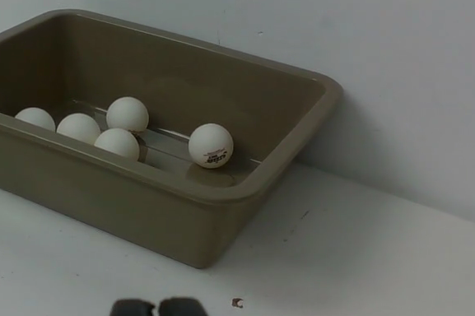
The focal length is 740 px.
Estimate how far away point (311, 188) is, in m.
0.666
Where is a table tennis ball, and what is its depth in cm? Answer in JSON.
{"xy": [209, 141], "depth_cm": 66.0}
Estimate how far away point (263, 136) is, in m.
0.689
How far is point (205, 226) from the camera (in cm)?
51.9
